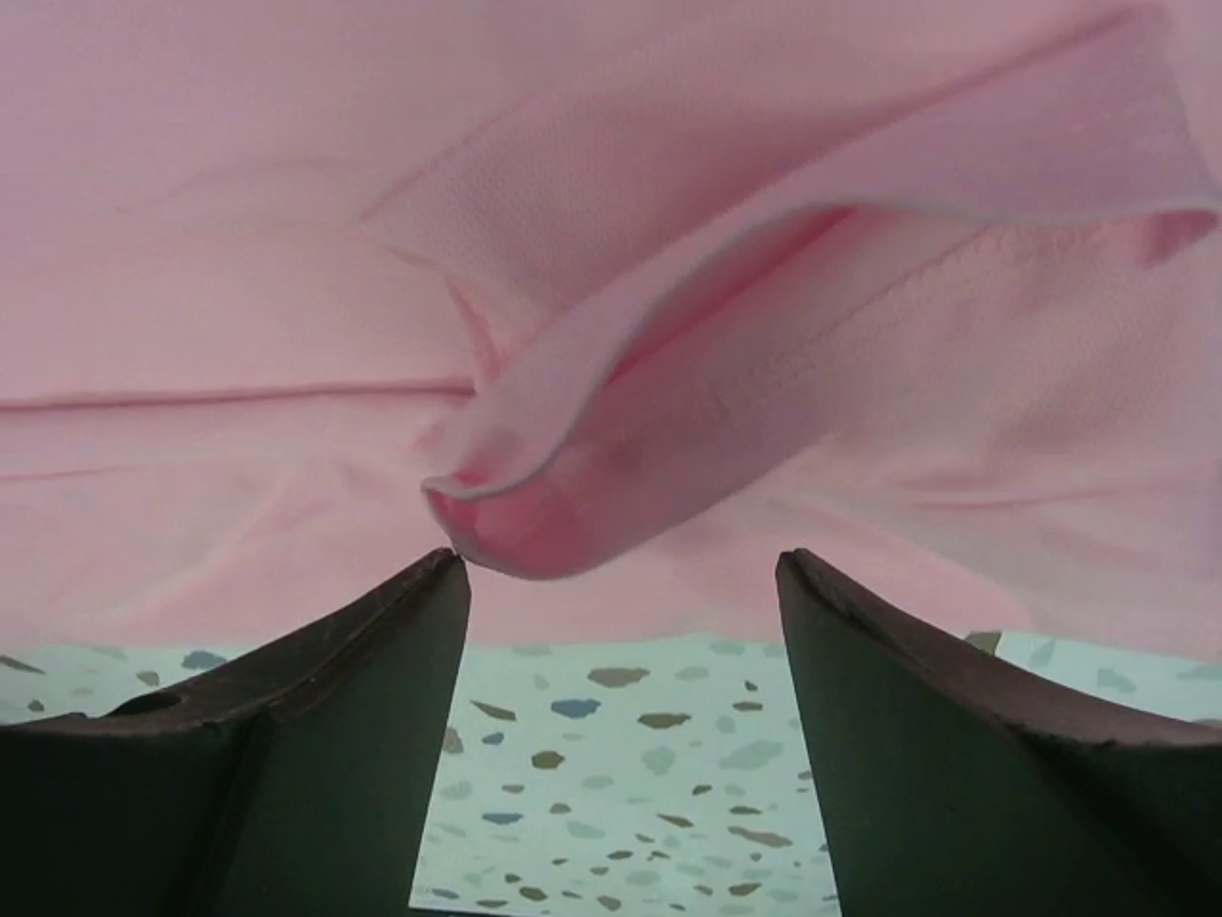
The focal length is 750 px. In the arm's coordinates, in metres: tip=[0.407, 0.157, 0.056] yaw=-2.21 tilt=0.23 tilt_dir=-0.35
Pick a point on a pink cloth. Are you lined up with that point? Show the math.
Pink cloth: at (697, 287)
Where the gripper would land: (625, 501)
Error right in the image ≈ 0.014 m
Error up in the image ≈ 0.045 m
Image right, in the arm's axes = (cos(yaw), sin(yaw)) = (cos(-2.21), sin(-2.21)) = (-0.597, -0.803)
Image up, in the arm's axes = (-sin(yaw), cos(yaw)) = (0.803, -0.597)
Move = error right × image right + error up × image up = 0.014 × (-0.597, -0.803) + 0.045 × (0.803, -0.597) = (0.028, -0.038) m
Target = tip + move = (0.407, 0.157) + (0.028, -0.038) = (0.435, 0.119) m
Length of the move = √(0.028² + (-0.038)²) = 0.047 m
Lined up (within 0.02 m)? 0.047 ≥ 0.02, so no
